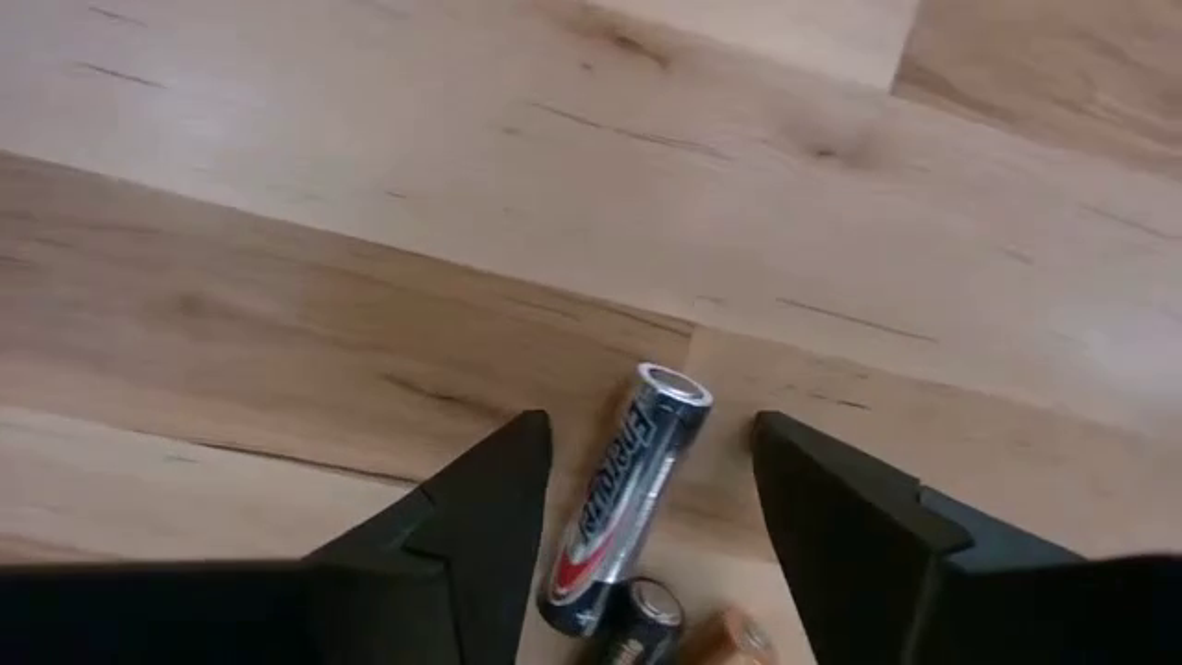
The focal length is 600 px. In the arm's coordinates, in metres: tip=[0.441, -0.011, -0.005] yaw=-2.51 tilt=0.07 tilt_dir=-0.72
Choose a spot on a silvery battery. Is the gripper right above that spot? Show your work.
Silvery battery: at (625, 497)
Spot straight below the gripper: (660, 436)
Gap right in the picture ~ -0.006 m
Gap up in the picture ~ -0.005 m
Picture right, in the arm's axes = (cos(yaw), sin(yaw)) = (cos(-2.51), sin(-2.51)) = (-0.807, -0.590)
Picture up, in the arm's axes = (-sin(yaw), cos(yaw)) = (0.590, -0.807)
Move = gap right * picture right + gap up * picture up = -0.006 * (-0.807, -0.590) + (-0.005) * (0.590, -0.807) = (0.002, 0.008) m
New position = tip + move = (0.441, -0.011) + (0.002, 0.008) = (0.443, -0.003) m
Length of the move = sqrt(0.002**2 + 0.008**2) = 0.008 m
Lined up (within 0.02 m)? 0.008 < 0.02, so yes
